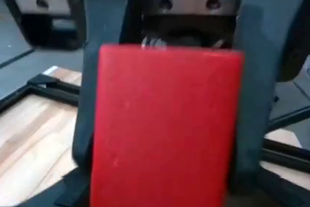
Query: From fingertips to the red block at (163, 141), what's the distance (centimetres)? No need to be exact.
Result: 4
